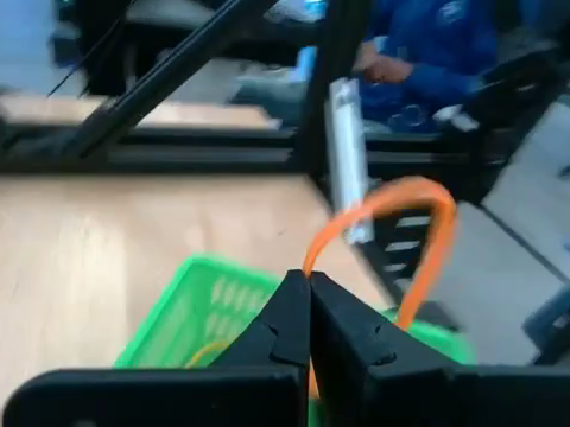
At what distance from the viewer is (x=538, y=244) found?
2.00 meters

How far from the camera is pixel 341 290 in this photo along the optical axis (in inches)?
3.62

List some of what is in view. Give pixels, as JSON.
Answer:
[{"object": "orange band", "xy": [436, 250]}]

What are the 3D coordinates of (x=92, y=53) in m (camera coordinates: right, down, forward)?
(-0.321, -0.265, 0.625)

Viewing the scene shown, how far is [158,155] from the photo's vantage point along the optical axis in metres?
0.36

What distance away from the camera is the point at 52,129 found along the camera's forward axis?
34.1cm

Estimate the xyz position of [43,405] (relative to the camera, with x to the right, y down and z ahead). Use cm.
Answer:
(-2.2, 1.8, 3.4)

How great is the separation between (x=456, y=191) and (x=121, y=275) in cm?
42.4

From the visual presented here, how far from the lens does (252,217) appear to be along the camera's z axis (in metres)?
0.34

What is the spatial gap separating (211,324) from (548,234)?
2388 mm

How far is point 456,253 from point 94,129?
5.865 ft

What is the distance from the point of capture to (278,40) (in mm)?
627

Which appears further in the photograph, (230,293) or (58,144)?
(58,144)

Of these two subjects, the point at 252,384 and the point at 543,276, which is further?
the point at 543,276

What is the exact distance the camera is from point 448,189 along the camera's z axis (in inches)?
19.71

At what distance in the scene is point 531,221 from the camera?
220.0 centimetres

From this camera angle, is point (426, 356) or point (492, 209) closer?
point (426, 356)

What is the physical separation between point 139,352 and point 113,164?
225 millimetres
